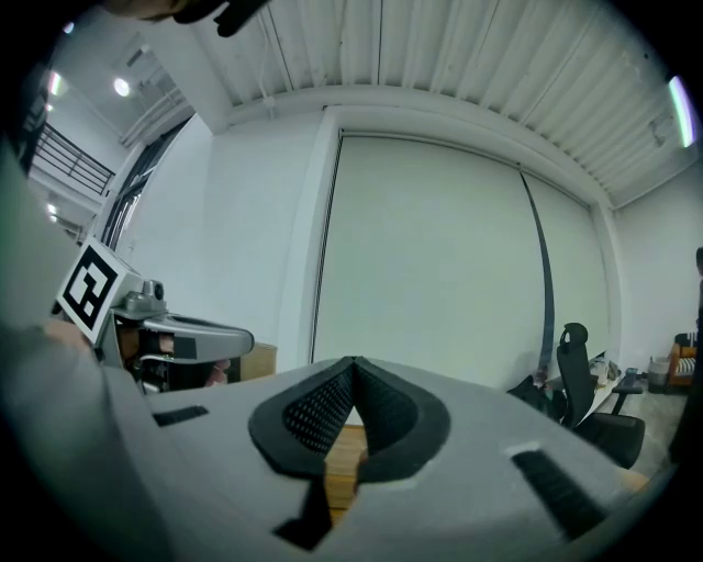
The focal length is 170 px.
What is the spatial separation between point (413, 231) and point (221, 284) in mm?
1179

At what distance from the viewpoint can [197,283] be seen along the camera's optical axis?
2.581ft

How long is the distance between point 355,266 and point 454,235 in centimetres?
70.3

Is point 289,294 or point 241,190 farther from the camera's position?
point 241,190

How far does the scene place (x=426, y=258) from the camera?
962 millimetres

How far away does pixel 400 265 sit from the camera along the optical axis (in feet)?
3.12

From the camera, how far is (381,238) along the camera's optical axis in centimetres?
98.4

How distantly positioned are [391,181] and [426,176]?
0.30m

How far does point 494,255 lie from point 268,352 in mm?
1514

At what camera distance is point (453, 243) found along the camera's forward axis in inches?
38.72

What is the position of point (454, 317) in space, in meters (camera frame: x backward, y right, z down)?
(-0.896, 0.626, 0.251)

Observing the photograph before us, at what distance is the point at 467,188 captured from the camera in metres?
1.07

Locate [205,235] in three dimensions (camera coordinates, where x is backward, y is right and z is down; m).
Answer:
(-0.844, -0.918, -0.260)

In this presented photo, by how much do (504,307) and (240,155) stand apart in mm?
2247

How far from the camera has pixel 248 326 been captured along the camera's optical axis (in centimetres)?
73.1

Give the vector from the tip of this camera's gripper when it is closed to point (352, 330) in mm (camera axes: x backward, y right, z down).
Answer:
(-767, 14, 243)

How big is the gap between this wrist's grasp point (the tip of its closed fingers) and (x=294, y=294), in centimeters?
66.3

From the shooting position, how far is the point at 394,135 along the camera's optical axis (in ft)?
3.78

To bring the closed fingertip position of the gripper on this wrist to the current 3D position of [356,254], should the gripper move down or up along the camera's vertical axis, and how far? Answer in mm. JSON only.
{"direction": "up", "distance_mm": 183}

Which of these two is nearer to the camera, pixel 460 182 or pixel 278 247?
pixel 278 247

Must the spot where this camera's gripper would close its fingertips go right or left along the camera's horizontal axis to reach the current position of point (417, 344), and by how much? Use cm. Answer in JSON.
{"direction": "right", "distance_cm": 38.8}

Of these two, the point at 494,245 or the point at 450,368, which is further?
the point at 494,245

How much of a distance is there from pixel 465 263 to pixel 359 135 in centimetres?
131.8

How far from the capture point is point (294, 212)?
0.84 metres

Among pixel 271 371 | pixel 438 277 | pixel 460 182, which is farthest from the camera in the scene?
pixel 460 182

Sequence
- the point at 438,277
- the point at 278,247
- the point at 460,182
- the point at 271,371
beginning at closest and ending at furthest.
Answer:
the point at 271,371
the point at 278,247
the point at 438,277
the point at 460,182

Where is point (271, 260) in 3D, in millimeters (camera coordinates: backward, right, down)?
(-797, -401, -80)
